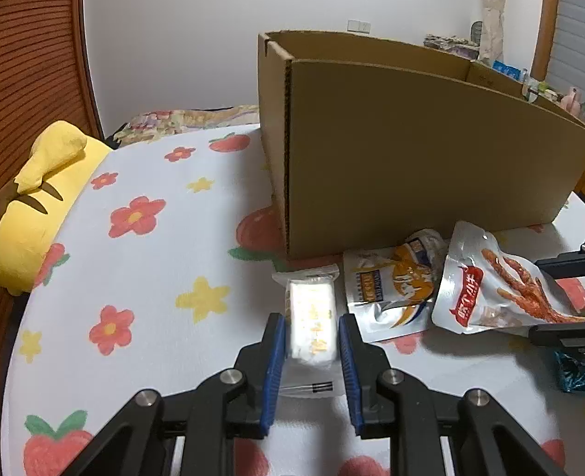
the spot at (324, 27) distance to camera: 155.4cm
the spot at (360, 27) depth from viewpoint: 156.6cm
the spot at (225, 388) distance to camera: 7.2cm
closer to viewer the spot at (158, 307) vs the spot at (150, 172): The spot at (158, 307)
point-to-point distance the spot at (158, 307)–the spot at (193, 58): 197.9cm
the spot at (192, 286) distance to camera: 16.9cm
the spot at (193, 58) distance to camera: 156.3cm
